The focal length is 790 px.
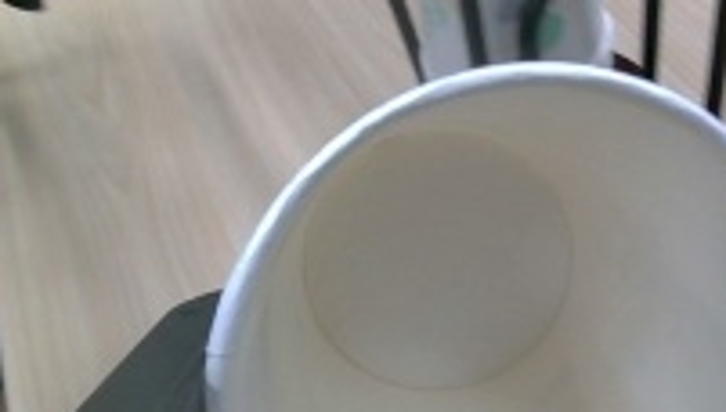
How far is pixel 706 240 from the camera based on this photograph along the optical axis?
0.090 m

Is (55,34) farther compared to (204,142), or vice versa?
(55,34)

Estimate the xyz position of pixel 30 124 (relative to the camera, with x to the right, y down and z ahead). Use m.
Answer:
(-0.177, -0.042, 0.449)

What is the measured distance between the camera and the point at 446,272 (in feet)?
0.462

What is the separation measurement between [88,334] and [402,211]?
242 millimetres

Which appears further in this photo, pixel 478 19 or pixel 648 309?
pixel 478 19

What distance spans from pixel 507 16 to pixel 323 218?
146mm

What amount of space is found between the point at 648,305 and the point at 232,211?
10.69 inches

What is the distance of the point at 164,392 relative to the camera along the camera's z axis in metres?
0.075

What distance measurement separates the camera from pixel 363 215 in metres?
0.137

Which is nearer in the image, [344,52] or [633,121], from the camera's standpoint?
[633,121]

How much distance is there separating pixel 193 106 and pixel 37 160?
0.085 m

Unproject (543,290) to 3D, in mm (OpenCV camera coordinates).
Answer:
(33, 16, 142)

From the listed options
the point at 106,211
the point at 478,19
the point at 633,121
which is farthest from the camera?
the point at 106,211

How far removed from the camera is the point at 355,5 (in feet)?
1.444

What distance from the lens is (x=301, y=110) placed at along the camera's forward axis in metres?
0.396

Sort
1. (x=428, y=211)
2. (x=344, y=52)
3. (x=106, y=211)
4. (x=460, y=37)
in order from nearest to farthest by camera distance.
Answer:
(x=428, y=211) → (x=460, y=37) → (x=106, y=211) → (x=344, y=52)

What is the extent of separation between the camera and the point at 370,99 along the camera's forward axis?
0.388m

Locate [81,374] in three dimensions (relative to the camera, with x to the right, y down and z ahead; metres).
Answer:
(-0.113, 0.069, 0.326)

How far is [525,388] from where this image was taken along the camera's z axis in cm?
13.7

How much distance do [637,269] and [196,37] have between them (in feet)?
1.264

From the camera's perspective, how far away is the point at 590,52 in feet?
0.908

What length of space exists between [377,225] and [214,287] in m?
0.212
